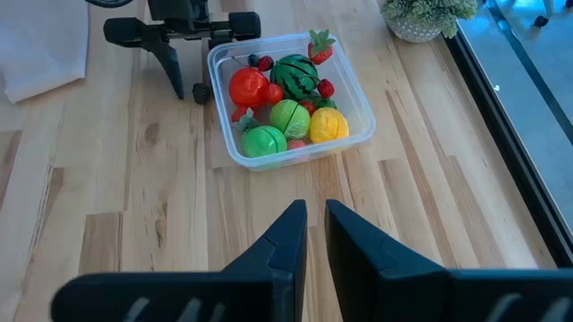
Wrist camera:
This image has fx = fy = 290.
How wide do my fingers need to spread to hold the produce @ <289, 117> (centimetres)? The real-world width of the produce @ <289, 117> is close to 5.3 centimetres.
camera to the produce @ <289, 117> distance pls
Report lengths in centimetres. The produce @ <289, 117> has a depth from the camera of 36.8 centimetres.
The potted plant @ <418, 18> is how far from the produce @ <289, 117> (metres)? As the crow flies, the produce @ <289, 117> to the potted plant @ <418, 18> is 0.263 metres.
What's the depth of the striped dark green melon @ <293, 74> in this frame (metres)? The striped dark green melon @ <293, 74> appears at a camera distance of 0.377 metres.
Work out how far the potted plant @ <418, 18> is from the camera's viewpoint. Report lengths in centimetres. The distance from the camera to the potted plant @ <418, 18> is 43.5 centimetres.
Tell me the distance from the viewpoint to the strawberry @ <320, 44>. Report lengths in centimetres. The strawberry @ <320, 44> lies at roughly 38.6 centimetres from the camera.
